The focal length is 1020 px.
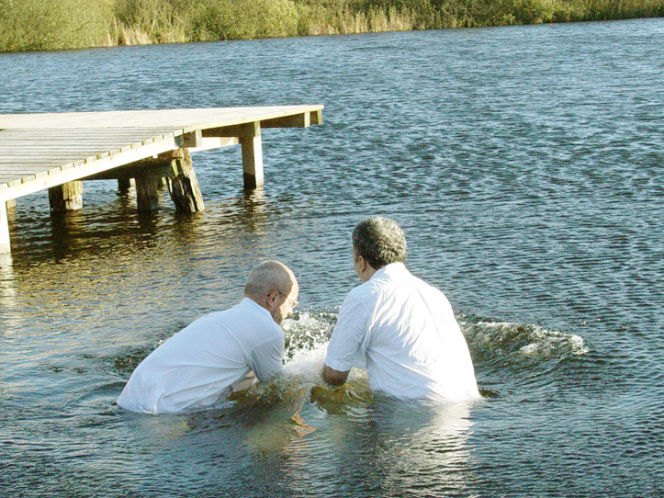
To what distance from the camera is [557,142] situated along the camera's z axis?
1716cm

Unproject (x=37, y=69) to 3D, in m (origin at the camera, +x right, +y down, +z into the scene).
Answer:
(-11.04, -6.72, 38.03)

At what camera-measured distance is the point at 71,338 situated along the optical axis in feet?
25.8

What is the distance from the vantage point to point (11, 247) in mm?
11661

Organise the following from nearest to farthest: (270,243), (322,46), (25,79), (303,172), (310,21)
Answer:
(270,243) < (303,172) < (25,79) < (322,46) < (310,21)

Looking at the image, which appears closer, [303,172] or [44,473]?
[44,473]

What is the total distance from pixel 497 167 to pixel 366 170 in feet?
6.47

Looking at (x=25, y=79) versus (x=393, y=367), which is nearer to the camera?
(x=393, y=367)

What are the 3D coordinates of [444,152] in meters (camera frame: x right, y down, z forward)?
(1.84, -1.57, 16.76)

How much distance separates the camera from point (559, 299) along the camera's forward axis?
8532 mm

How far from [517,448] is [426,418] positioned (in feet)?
1.68

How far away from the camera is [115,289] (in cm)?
947

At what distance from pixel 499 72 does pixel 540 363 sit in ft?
75.8

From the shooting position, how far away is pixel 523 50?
3613cm

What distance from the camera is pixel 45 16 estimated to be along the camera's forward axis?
5087cm

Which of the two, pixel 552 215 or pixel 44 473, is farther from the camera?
pixel 552 215

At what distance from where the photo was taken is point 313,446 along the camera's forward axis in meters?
5.57

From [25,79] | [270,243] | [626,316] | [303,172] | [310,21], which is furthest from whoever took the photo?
[310,21]

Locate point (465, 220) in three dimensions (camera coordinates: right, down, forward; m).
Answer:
(1.55, -0.34, 11.93)

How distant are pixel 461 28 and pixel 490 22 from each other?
177cm

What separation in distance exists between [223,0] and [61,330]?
47.4 m

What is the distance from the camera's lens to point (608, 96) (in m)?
22.5

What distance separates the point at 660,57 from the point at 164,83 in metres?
14.6
